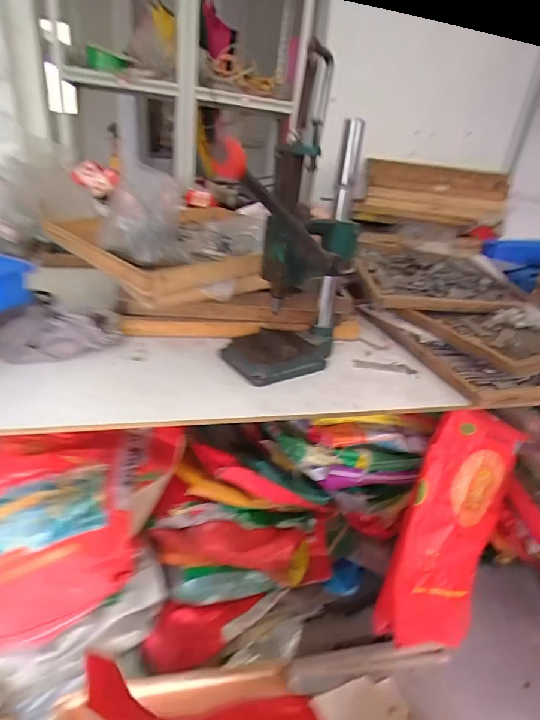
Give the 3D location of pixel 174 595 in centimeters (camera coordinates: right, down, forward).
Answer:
(-20.9, 51.6, 89.8)

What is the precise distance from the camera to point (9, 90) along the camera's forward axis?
4.336ft

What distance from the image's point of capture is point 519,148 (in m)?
1.64

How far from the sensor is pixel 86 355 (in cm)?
61.3

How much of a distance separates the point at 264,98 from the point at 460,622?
1754 mm

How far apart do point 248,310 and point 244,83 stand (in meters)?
1.24

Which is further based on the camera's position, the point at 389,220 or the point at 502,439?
the point at 389,220

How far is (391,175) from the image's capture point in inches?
47.82

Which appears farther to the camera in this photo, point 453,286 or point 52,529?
point 453,286

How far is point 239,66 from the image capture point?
62.02 inches

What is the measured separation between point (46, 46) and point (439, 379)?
66.06 inches

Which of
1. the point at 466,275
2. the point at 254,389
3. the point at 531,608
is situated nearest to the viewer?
the point at 254,389

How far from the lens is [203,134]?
6.691 ft

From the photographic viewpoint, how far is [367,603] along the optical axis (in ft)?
3.34

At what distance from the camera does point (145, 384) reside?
62.6 centimetres

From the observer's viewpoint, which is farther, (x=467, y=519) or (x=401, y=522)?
(x=401, y=522)

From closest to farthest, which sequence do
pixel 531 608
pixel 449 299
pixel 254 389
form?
pixel 254 389 → pixel 449 299 → pixel 531 608

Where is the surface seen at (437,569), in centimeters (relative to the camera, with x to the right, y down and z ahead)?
(36.8, 46.0, 90.1)

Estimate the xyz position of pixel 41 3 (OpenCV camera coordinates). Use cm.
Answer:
(-71.0, -110.4, 127.2)

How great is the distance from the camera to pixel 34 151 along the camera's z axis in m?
1.32

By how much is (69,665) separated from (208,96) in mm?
1716

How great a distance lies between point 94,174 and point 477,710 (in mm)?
1707

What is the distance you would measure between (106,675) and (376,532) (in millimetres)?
659
